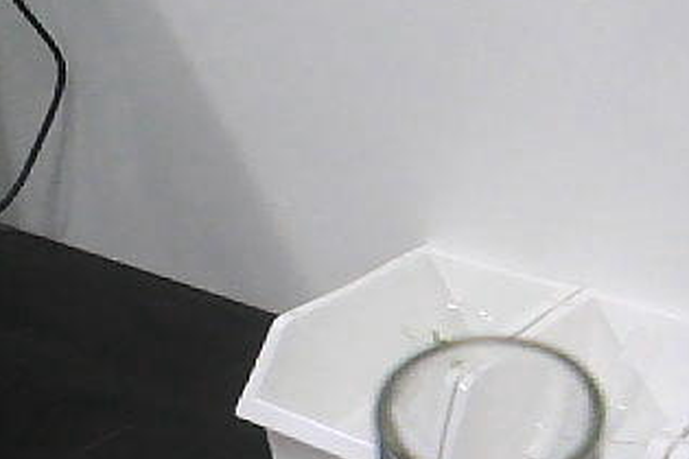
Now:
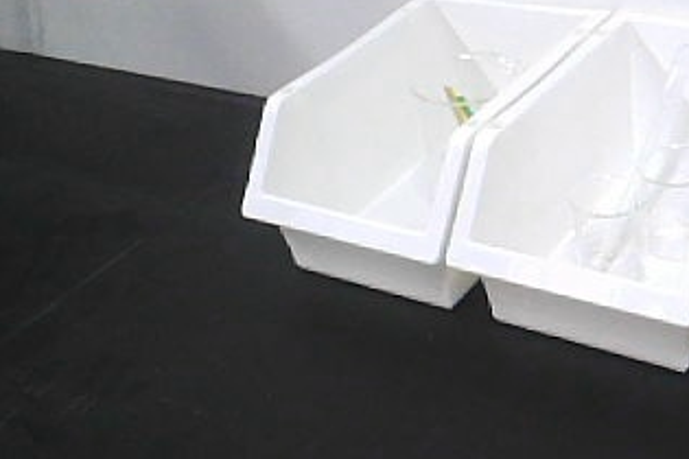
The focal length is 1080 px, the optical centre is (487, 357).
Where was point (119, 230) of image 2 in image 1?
[112, 411]
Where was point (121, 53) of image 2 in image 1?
[137, 252]
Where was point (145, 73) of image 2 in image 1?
[155, 272]
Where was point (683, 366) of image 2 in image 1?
out of view
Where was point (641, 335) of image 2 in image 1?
out of view
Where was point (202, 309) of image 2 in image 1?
out of view
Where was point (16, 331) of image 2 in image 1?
out of view
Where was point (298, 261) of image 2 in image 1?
out of view
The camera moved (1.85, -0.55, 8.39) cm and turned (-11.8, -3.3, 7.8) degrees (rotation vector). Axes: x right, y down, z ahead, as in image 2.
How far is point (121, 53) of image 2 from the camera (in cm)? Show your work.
Same point in image 1: (137, 252)
Lens distortion: small
Corrected for the turn = (137, 252) rotated by (11.8, 3.3, -7.8) degrees = (166, 70)
Disparity in x = 166 - 121 = 45 px
Pixels from centre = 166 - 487 = -321 px
Depth = (focal length × move right - pixels from centre × move ahead) / disparity = (1080 × 1.85 - (-321) × 8.39) / 45 = (1998 - (-2693.19)) / 45 = 4691.19 / 45 = 104.2 cm
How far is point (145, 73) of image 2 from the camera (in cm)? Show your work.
Same point in image 1: (155, 272)
Lens distortion: small
Corrected for the turn = (155, 272) rotated by (11.8, 3.3, -7.8) degrees = (188, 89)
Disparity in x = 188 - 145 = 43 px
Pixels from centre = 188 - 487 = -299 px
Depth = (focal length × move right - pixels from centre × move ahead) / disparity = (1080 × 1.85 - (-299) × 8.39) / 43 = (1998 - (-2508.61)) / 43 = 4506.61 / 43 = 104.8 cm
